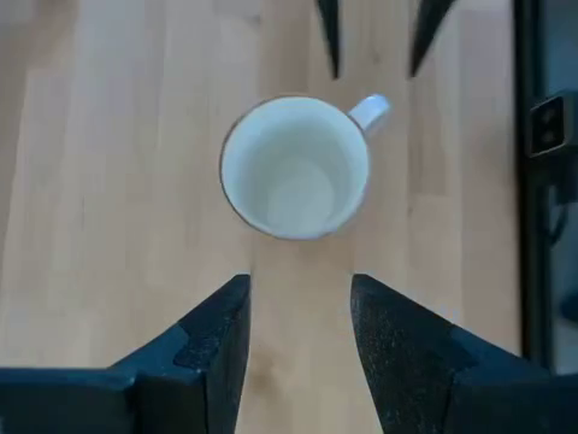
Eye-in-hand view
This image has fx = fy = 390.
### Can you tell me whether pixel column 193, row 221 or pixel column 403, row 342 is closer to the camera?
Pixel column 403, row 342.

### What's the depth of pixel column 77, row 247 in this frame?
0.356 meters.

### Estimate depth: pixel column 389, row 281.
0.354 meters.

### Check: pixel column 94, row 301 nearer than 0.6 meters to camera? Write 1 for yes and 0 for no.
1

### Please tell me the depth of pixel column 572, row 18 as seen from the camera.
0.385 meters.

### From the camera, how far is pixel column 84, row 113?
0.372 meters.

